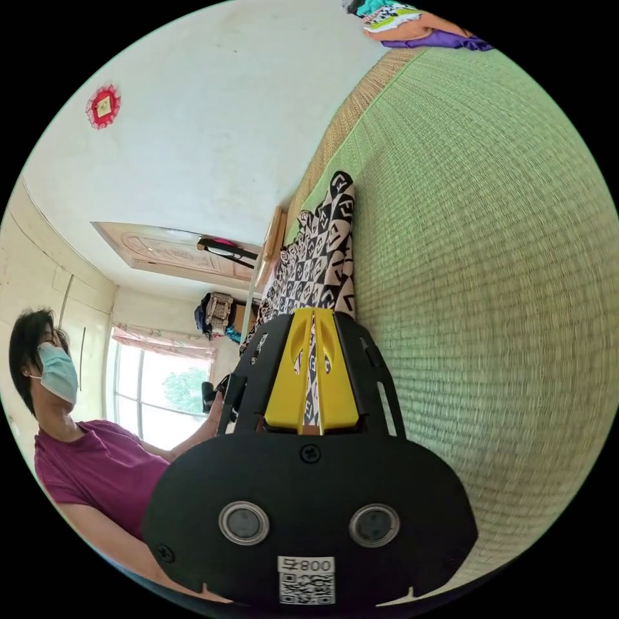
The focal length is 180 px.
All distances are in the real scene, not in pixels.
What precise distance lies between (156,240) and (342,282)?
2058 millimetres

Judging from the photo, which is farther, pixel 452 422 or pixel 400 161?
pixel 400 161

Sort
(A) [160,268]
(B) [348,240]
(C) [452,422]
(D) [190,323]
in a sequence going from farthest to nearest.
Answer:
(D) [190,323], (A) [160,268], (B) [348,240], (C) [452,422]

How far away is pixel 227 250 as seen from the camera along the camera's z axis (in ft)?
4.466

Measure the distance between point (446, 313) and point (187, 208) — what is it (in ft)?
4.901

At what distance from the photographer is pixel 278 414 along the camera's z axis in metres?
0.063

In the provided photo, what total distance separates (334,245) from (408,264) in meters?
0.129

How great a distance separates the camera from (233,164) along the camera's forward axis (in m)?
0.684

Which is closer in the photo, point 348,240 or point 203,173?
point 348,240

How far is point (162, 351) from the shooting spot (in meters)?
2.739

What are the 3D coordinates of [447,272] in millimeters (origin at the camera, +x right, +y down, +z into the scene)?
(112, -37, 126)

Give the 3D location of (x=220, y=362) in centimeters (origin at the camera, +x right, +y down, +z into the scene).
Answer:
(-174.9, 85.3, 312.7)

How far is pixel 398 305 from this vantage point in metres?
0.177

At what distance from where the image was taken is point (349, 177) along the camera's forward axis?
260mm

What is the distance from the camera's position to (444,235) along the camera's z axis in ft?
0.427

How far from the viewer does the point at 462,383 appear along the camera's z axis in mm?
100

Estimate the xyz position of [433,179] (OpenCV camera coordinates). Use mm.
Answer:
(128, -146, 138)

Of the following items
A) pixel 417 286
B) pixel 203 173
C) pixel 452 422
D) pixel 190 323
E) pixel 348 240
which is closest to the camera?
pixel 452 422

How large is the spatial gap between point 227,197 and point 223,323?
1.918 meters

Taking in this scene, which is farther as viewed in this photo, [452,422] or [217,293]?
[217,293]

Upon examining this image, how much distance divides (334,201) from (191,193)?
1.133 metres

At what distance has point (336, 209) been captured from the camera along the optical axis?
26.3cm

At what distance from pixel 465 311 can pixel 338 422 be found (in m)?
0.122
